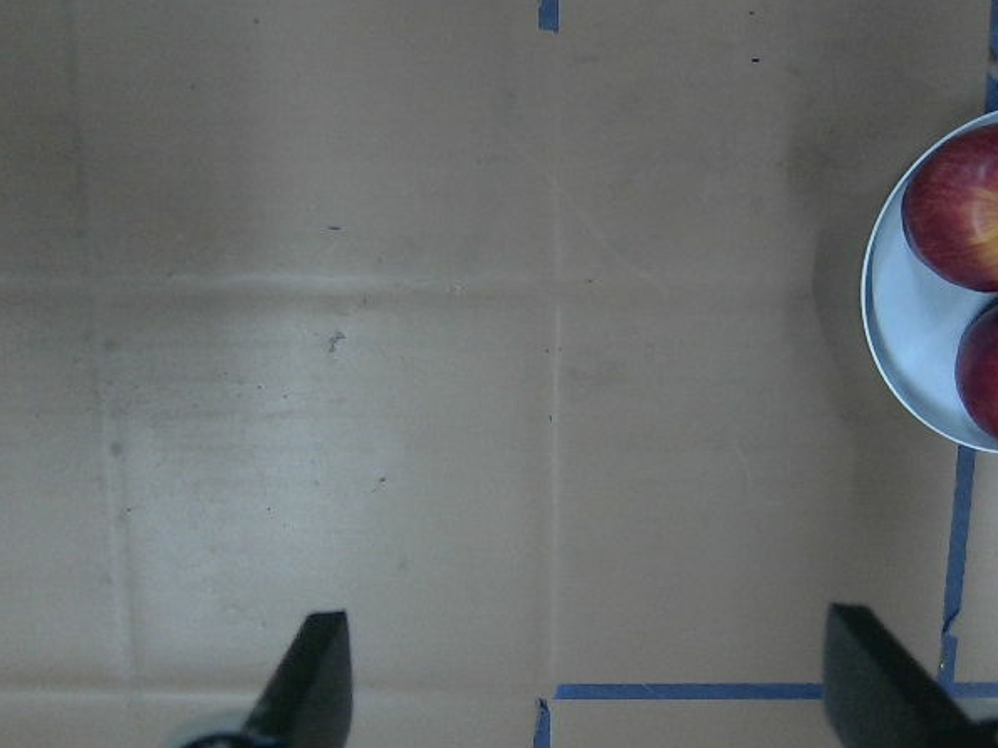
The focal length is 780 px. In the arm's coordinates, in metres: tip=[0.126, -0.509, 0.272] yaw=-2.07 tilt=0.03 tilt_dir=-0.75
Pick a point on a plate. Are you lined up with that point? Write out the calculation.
Plate: pixel (918, 312)
Where the gripper would land: (547, 415)
Offset right in the picture ~ 0.198 m
Offset up in the picture ~ 0.052 m
Picture right, in the arm's axes = (cos(yaw), sin(yaw)) = (cos(-2.07), sin(-2.07)) = (-0.479, -0.878)
Picture up, in the arm's axes = (-sin(yaw), cos(yaw)) = (0.878, -0.479)
Move = offset right * picture right + offset up * picture up = 0.198 * (-0.479, -0.878) + 0.052 * (0.878, -0.479) = (-0.049, -0.199) m
New position = tip + move = (0.126, -0.509) + (-0.049, -0.199) = (0.077, -0.708) m
Distance to move = sqrt((-0.049)**2 + (-0.199)**2) = 0.205 m
Lined up (within 0.02 m)? 0.205 >= 0.02, so no
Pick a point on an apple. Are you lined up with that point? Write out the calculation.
Apple: pixel (982, 195)
Where the gripper would land: (547, 415)
Offset right in the picture ~ 0.194 m
Offset up in the picture ~ 0.107 m
Picture right, in the arm's axes = (cos(yaw), sin(yaw)) = (cos(-2.07), sin(-2.07)) = (-0.479, -0.878)
Picture up, in the arm's axes = (-sin(yaw), cos(yaw)) = (0.878, -0.479)
Move = offset right * picture right + offset up * picture up = 0.194 * (-0.479, -0.878) + 0.107 * (0.878, -0.479) = (0.001, -0.222) m
New position = tip + move = (0.126, -0.509) + (0.001, -0.222) = (0.127, -0.731) m
Distance to move = sqrt(0.001**2 + (-0.222)**2) = 0.222 m
Lined up (within 0.02 m)? 0.222 >= 0.02, so no
